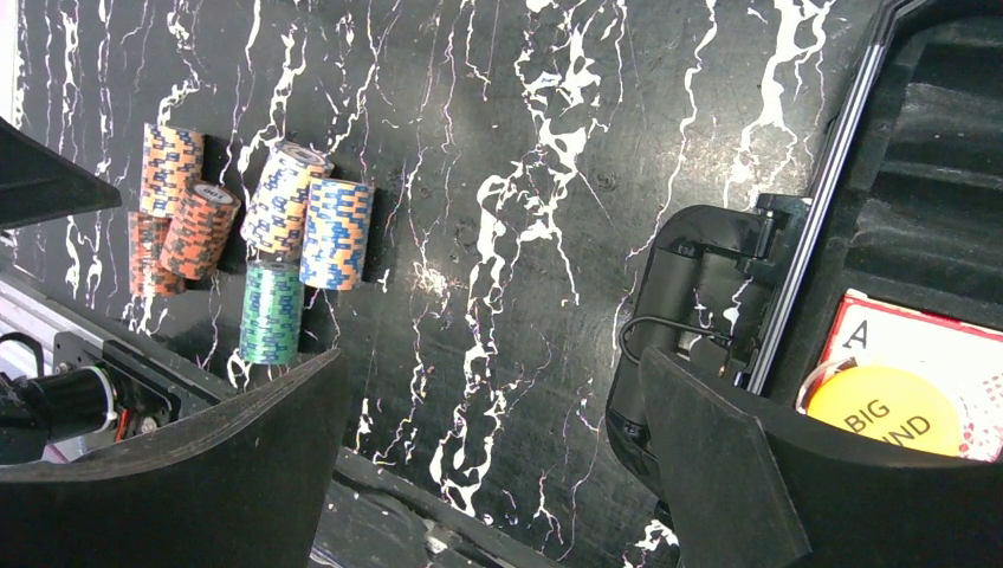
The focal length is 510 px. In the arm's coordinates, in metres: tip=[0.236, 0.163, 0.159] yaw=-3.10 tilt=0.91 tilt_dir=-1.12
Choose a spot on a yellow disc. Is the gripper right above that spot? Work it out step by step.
Yellow disc: pixel (875, 401)
Going straight down, the gripper lands at: (616, 309)
Offset right in the picture ≈ 0.111 m
Offset up in the picture ≈ -0.028 m
Picture right, in the arm's axes = (cos(yaw), sin(yaw)) = (cos(-3.10), sin(-3.10)) = (-0.999, -0.042)
Picture up, in the arm's axes = (-sin(yaw), cos(yaw)) = (0.042, -0.999)
Move = offset right × picture right + offset up × picture up = 0.111 × (-0.999, -0.042) + (-0.028) × (0.042, -0.999) = (-0.112, 0.023) m
Goal = tip + move = (0.236, 0.163) + (-0.112, 0.023) = (0.124, 0.186) m
Distance to move = √((-0.112)² + 0.023²) = 0.114 m
Lined up (within 0.02 m)? 0.114 ≥ 0.02, so no
